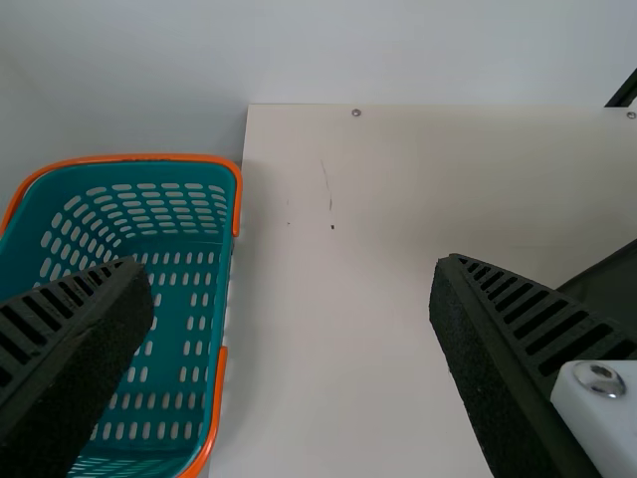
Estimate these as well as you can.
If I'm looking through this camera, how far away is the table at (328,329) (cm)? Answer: Estimated at 45 cm.
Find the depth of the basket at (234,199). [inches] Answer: 18 in.
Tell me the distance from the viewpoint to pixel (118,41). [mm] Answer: 527 mm or so.
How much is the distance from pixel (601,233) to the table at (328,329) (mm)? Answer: About 383 mm apart.
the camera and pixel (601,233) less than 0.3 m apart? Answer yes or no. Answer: no
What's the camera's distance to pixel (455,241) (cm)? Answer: Estimated at 50 cm.
